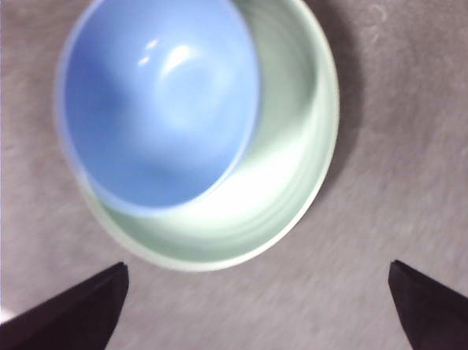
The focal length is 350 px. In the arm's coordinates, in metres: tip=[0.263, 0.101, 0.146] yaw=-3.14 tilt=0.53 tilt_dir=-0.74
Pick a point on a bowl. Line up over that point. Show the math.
Bowl: at (158, 103)
Spot straight below the gripper: (331, 230)
Offset right in the picture: about -0.130 m
Offset up in the picture: about 0.090 m
Picture right, in the arm's axes = (cos(yaw), sin(yaw)) = (cos(-3.14), sin(-3.14)) = (-1.000, -0.002)
Picture up, in the arm's axes = (-sin(yaw), cos(yaw)) = (0.002, -1.000)
Move = offset right * picture right + offset up * picture up = -0.130 * (-1.000, -0.002) + 0.090 * (0.002, -1.000) = (0.130, -0.090) m
Goal = tip + move = (0.263, 0.101) + (0.130, -0.090) = (0.393, 0.011) m
Distance to move = sqrt(0.130^2 + (-0.090)^2) = 0.158 m
Lined up to begin with (within 0.02 m)? 0.158 >= 0.02, so no
